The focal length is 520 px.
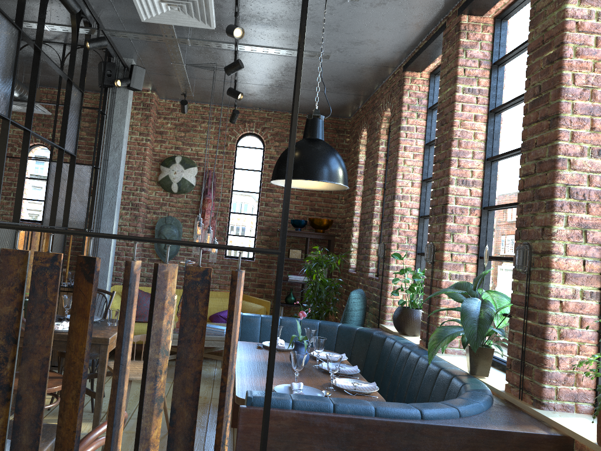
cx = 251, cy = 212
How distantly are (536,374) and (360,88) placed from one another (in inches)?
163

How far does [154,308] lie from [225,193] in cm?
602

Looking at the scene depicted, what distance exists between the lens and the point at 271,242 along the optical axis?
7.09 meters

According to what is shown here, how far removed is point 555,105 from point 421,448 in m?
1.67

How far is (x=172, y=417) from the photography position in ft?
3.68

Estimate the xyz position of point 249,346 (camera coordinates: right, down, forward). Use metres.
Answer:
(-0.01, 1.02, 3.93)

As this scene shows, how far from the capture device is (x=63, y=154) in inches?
173

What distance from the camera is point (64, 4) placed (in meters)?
3.58

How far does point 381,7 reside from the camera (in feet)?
12.9

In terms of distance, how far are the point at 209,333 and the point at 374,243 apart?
1974 mm

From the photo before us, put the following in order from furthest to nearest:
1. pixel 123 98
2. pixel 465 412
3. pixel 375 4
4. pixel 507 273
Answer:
pixel 123 98, pixel 375 4, pixel 507 273, pixel 465 412

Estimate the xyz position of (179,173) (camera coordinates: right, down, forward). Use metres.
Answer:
(-0.97, -0.52, 6.96)

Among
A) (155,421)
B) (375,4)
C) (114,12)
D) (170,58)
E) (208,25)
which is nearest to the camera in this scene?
(155,421)

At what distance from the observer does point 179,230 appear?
698 cm

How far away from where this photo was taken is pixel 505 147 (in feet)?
11.3

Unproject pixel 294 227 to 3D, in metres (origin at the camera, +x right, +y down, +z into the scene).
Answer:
(0.57, 0.20, 6.82)

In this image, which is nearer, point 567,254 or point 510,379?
point 567,254

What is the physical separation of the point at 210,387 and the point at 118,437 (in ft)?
13.6

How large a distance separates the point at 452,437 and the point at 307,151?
181 cm

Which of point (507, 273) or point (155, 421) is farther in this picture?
point (507, 273)

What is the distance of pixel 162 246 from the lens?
22.8 feet

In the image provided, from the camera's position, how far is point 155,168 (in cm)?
710

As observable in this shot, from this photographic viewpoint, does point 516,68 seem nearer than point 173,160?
Yes
